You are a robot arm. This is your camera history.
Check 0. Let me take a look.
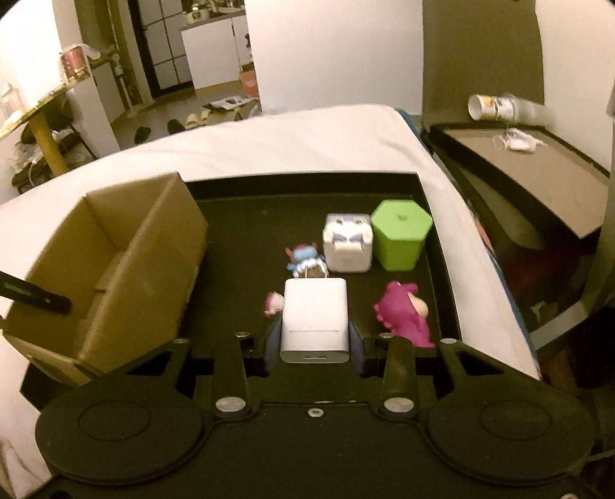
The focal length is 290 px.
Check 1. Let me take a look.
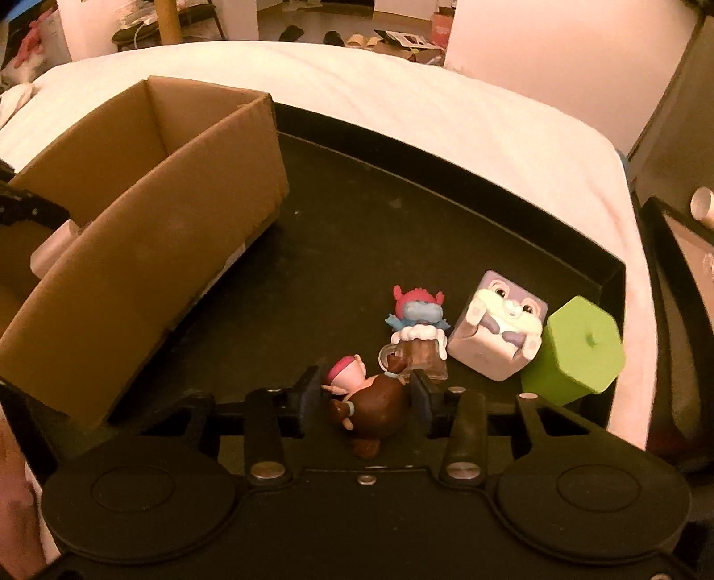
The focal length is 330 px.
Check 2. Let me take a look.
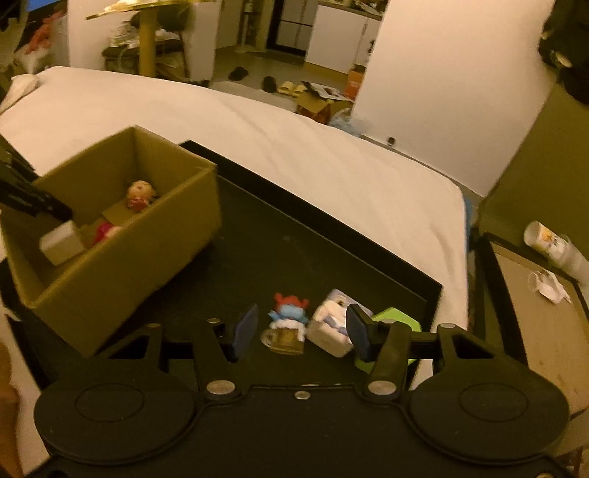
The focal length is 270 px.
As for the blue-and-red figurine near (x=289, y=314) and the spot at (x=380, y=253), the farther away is the spot at (x=380, y=253).
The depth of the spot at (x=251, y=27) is 92.6 inches.
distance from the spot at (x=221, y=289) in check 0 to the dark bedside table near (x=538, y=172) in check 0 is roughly 22.3 inches
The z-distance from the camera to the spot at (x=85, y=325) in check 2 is 6.3 inches.
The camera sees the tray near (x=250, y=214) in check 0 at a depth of 13.9 inches.
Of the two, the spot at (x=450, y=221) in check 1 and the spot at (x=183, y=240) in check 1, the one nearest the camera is the spot at (x=183, y=240) in check 1.
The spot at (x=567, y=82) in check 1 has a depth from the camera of 37.9 inches.
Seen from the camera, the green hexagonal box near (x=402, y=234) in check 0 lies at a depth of 9.6 inches.
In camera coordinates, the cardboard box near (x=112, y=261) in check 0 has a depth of 12.2 inches.
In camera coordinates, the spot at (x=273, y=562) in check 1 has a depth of 1.4 inches.
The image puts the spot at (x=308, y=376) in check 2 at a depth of 9.1 inches.
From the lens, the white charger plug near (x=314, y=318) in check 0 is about 5.1 inches away.
